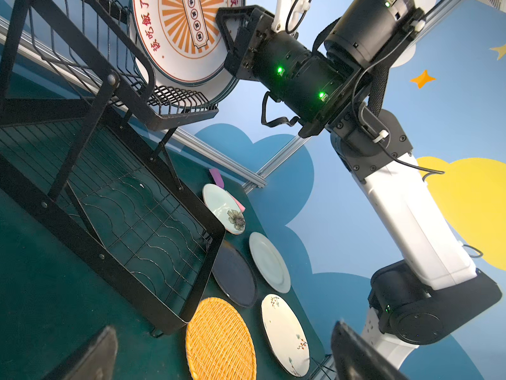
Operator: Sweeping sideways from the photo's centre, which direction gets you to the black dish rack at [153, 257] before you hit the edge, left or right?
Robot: left
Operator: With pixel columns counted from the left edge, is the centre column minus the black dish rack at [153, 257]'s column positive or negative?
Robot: positive
